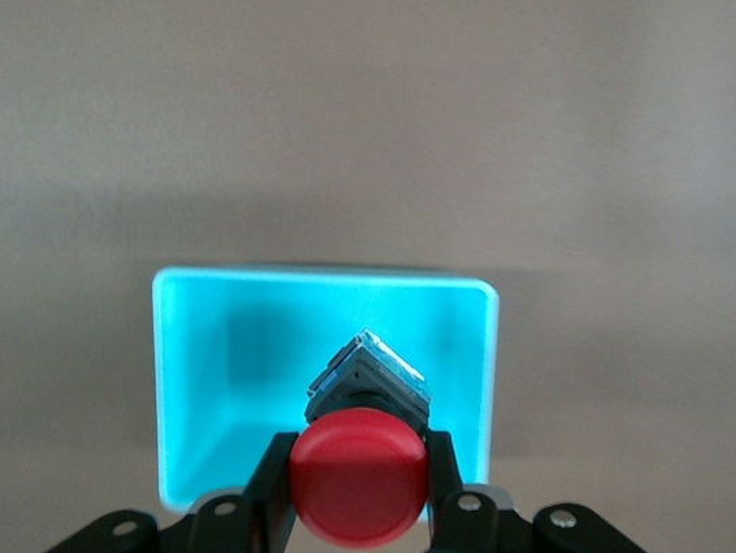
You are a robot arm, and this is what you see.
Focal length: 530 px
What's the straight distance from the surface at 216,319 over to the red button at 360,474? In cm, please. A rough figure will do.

Approximately 17 cm.

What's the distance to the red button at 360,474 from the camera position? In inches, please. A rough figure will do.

Approximately 6 in.

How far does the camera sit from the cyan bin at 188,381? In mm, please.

Approximately 262 mm.

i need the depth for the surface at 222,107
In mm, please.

Approximately 279 mm.

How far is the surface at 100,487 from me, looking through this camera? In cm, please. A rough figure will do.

Approximately 32 cm.

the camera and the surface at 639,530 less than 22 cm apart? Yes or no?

No.

